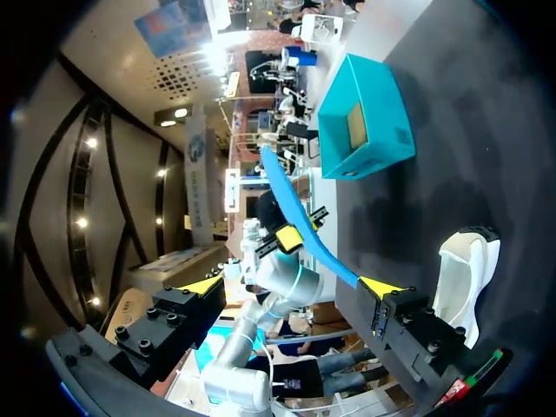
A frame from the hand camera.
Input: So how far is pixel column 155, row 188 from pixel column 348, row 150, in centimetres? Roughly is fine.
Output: 658
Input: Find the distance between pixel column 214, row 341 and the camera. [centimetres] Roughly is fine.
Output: 118
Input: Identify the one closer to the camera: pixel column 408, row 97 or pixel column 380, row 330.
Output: pixel column 380, row 330
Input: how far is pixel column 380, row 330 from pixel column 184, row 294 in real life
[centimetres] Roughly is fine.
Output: 10
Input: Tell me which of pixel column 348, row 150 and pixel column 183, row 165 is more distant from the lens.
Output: pixel column 183, row 165
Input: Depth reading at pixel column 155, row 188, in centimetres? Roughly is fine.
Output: 504
